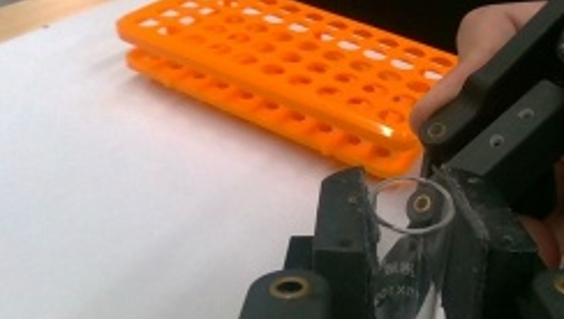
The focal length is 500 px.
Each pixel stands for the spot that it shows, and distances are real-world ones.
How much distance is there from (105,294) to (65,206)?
0.073 meters

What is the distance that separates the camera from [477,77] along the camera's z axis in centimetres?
12.7

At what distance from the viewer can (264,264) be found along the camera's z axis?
276mm

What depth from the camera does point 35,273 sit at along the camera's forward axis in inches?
10.64

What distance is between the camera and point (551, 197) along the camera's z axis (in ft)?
0.471

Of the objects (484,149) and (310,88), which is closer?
(484,149)

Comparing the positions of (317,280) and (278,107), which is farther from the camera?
(278,107)

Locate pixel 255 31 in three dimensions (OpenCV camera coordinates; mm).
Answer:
(-18, -97, 399)

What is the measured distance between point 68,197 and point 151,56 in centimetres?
13.8

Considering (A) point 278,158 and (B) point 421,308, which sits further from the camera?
(A) point 278,158

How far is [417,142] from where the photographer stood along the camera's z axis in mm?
299

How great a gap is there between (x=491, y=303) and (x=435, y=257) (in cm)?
1.6

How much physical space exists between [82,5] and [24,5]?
0.179 ft

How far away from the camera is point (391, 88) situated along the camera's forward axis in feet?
1.092

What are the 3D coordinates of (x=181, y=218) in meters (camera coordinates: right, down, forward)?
(-0.058, 0.035, 0.302)

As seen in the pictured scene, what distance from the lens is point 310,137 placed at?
336mm

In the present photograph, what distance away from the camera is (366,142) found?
0.327m
